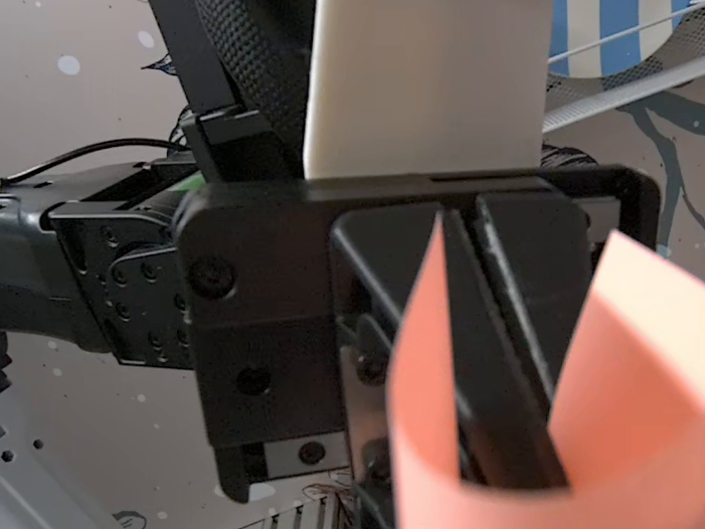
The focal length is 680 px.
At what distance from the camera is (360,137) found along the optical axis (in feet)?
0.462

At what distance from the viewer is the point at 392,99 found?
0.448 feet

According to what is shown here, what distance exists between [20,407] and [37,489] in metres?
0.046

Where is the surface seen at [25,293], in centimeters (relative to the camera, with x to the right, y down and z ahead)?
(-11.9, 1.3, 29.4)

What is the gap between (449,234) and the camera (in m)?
0.123

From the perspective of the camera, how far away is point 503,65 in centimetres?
13.6

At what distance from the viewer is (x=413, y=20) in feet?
0.424

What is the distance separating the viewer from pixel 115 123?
69.7 centimetres

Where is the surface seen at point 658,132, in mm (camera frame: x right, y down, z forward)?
(318, -129, 669)

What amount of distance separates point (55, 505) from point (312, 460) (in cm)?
34.2

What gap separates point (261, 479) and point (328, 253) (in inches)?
2.14

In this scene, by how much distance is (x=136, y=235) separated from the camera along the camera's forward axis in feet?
0.826

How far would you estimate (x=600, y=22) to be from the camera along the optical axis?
0.586 m

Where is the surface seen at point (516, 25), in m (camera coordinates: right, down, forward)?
(0.032, -0.042, 0.131)

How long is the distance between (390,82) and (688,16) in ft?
1.826

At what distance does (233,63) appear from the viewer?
21.3cm

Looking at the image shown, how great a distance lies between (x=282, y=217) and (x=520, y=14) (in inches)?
2.25
